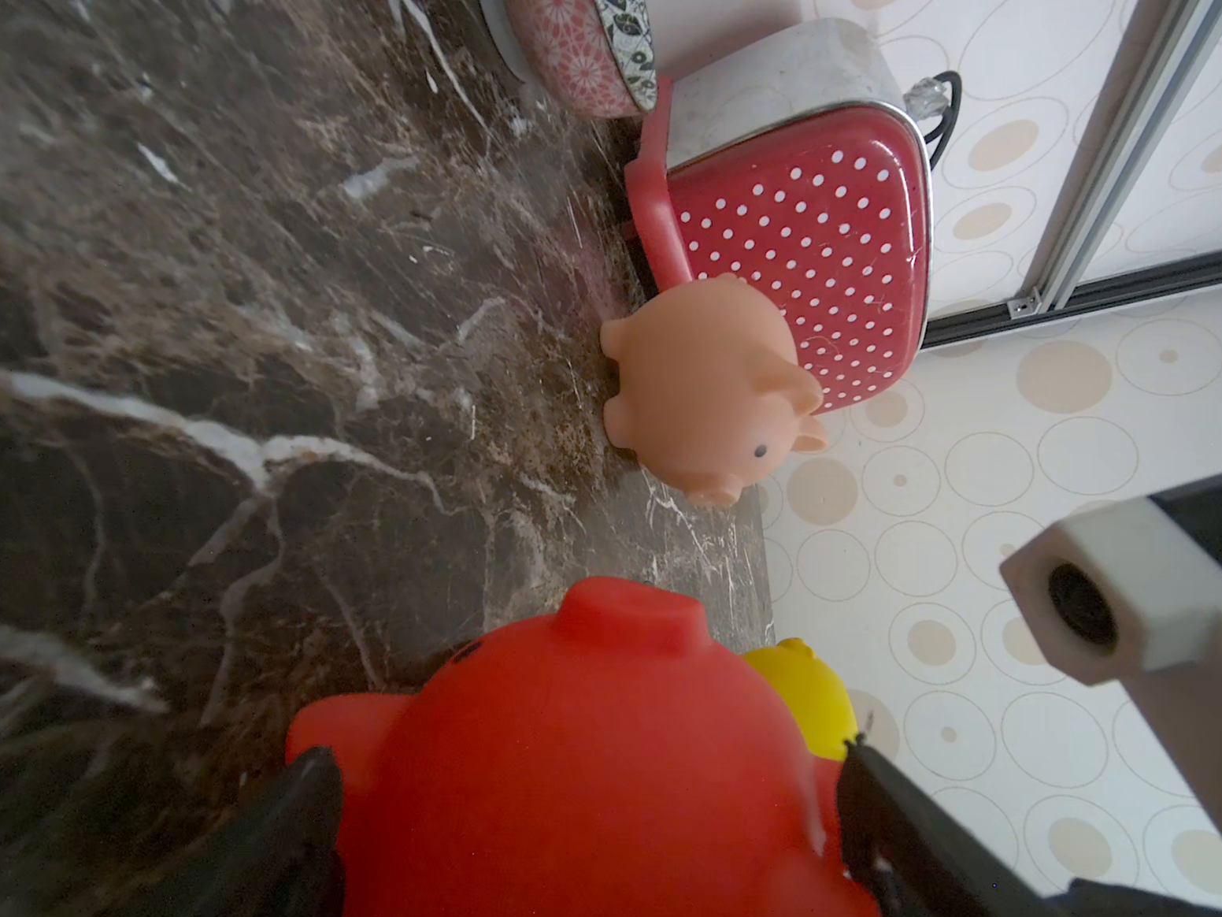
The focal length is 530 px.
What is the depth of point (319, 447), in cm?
13.1
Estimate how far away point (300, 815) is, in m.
0.082
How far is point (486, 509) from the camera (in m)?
0.189
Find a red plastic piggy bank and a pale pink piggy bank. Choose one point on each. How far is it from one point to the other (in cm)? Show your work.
Red plastic piggy bank: pixel (594, 792), depth ≈ 8.3 cm
Pale pink piggy bank: pixel (714, 405), depth ≈ 26.6 cm
Difference in the image plane ≈ 10.1 cm
Depth difference = 26.6 − 8.3 = 18.3 cm
Straight-line distance = √(difference in the image plane² + depth difference²) = √(10.1² + 18.3²) = 20.9 cm
